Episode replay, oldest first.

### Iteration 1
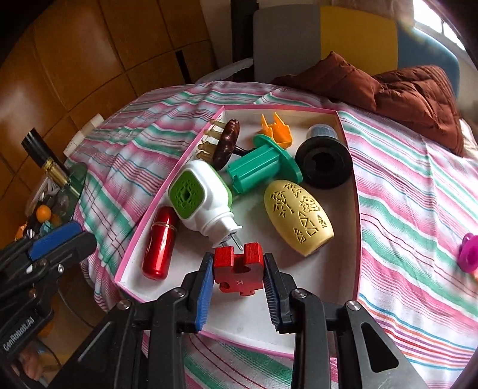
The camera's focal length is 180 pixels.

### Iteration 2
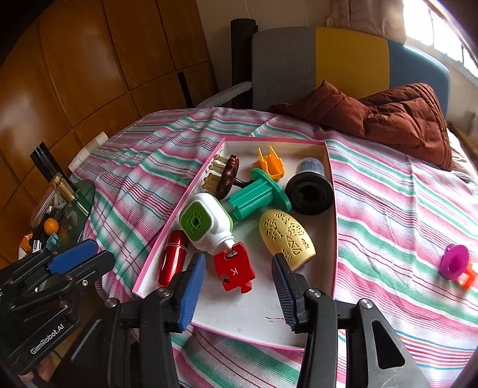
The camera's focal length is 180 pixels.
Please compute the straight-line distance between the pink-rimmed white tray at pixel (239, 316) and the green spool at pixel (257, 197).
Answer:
~0.130 m
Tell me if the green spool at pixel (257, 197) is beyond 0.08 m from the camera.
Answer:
yes

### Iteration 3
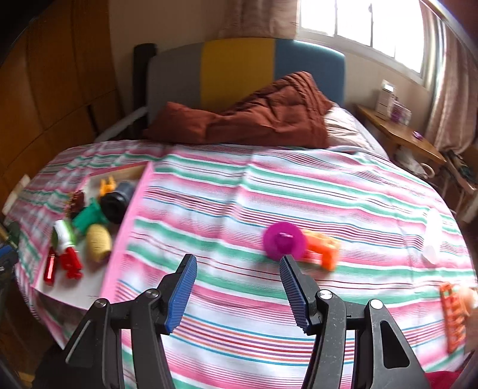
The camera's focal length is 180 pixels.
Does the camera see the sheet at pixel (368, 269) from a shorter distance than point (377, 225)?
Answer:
yes
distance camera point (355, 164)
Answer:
Somewhere near 0.377 m.

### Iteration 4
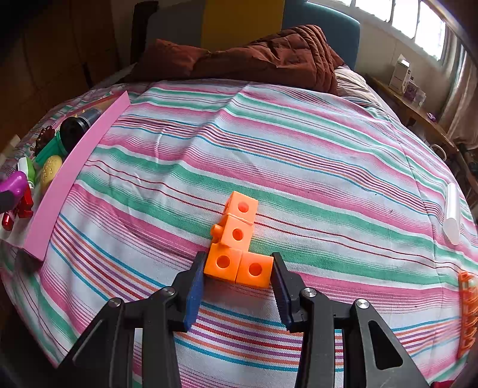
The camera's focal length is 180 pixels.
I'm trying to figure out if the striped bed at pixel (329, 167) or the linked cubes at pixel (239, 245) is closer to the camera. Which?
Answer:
The linked cubes, by the look of it.
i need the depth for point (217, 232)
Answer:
I'd say 0.114 m.
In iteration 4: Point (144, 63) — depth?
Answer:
The depth is 0.284 m.

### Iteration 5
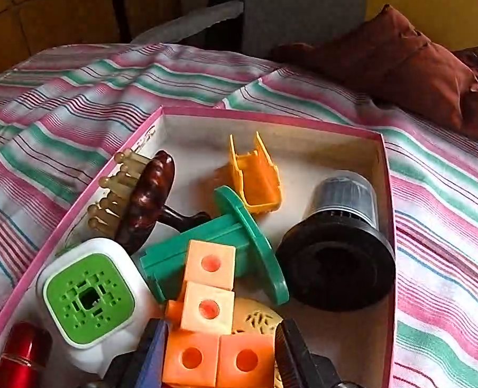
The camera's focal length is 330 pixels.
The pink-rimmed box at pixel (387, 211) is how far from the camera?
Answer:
I'd say 0.178 m.
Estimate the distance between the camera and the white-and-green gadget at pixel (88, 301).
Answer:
0.122 m.
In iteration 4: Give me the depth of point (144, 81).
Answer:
0.331 m, roughly.

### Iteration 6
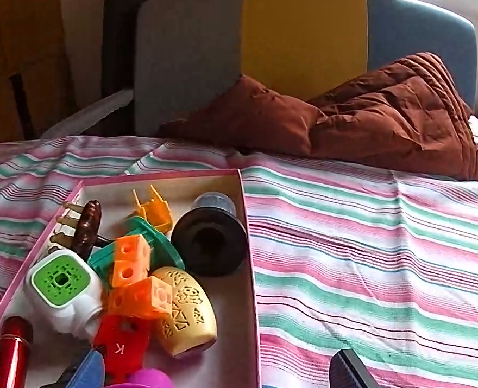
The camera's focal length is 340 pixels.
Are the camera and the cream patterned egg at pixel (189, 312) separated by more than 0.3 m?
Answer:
no
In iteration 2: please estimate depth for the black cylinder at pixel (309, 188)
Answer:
0.196 m or so.
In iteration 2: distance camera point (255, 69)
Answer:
Maybe 0.823 m.
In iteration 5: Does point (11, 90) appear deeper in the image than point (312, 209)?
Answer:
yes
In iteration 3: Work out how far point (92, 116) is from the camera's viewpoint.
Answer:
The camera is 0.889 m from point (92, 116).
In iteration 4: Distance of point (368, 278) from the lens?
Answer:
Maybe 0.114 m.
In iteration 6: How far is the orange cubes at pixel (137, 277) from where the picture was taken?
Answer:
Roughly 0.201 m from the viewpoint.
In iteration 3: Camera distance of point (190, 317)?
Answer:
The camera is 0.173 m from point (190, 317).
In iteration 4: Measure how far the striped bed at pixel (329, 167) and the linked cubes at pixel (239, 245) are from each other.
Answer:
Roughly 0.139 m.
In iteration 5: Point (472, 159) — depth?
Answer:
Somewhere near 0.267 m.
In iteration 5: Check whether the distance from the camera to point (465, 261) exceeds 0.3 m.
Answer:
no
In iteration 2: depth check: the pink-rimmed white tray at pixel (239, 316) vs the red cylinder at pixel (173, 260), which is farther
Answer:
The red cylinder, it's more distant.
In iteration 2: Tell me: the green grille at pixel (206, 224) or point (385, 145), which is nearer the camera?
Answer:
The green grille at pixel (206, 224) is closest.
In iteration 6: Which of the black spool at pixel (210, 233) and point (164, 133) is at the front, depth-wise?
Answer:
The nearer one is the black spool at pixel (210, 233).
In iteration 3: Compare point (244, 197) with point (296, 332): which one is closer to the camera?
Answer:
Point (296, 332), by the look of it.
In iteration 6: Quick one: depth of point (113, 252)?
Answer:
Approximately 0.235 m.
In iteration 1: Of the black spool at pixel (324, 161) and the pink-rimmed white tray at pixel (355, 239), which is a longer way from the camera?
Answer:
Farther: the black spool
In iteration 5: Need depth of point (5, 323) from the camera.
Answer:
Around 0.131 m.
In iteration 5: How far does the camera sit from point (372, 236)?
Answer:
It's roughly 0.129 m from the lens.
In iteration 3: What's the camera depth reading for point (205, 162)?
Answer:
Approximately 0.378 m.
